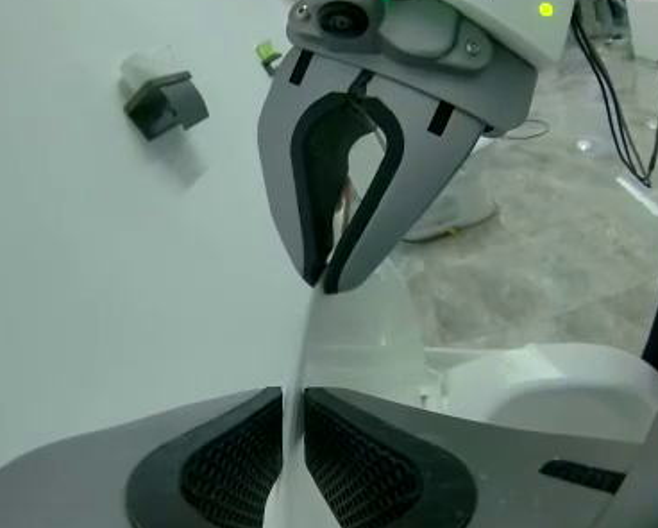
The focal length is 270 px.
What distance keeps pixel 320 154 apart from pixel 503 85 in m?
0.089

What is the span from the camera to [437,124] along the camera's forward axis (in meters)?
0.102

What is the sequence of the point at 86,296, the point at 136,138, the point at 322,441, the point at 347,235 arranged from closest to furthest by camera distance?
the point at 322,441, the point at 347,235, the point at 86,296, the point at 136,138

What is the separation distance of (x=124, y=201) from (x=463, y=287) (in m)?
1.149

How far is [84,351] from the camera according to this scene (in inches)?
11.54

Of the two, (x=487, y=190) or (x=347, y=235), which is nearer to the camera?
(x=347, y=235)

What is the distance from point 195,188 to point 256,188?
0.295 metres

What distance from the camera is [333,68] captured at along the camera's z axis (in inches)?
4.15

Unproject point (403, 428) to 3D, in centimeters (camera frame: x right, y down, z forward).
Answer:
(2.4, 5.1, 7.7)

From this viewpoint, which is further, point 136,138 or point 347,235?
point 136,138

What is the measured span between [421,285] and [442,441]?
1.166 meters

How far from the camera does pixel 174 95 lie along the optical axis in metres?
0.468

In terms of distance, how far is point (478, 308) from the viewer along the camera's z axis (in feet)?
3.167

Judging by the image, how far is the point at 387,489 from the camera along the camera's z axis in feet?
0.219

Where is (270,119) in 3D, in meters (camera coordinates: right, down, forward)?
(-0.027, -0.071, 0.120)

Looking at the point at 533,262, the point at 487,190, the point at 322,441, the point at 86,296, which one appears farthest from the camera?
the point at 487,190

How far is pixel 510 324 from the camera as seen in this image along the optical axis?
86.1 cm

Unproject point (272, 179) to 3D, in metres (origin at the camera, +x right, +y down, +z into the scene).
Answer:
(-0.028, -0.042, 0.129)

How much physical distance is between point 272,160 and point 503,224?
1346 millimetres

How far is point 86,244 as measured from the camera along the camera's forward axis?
0.333 meters

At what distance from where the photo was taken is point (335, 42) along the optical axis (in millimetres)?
93

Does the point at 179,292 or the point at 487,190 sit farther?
the point at 487,190

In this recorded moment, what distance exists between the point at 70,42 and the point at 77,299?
1.825 ft
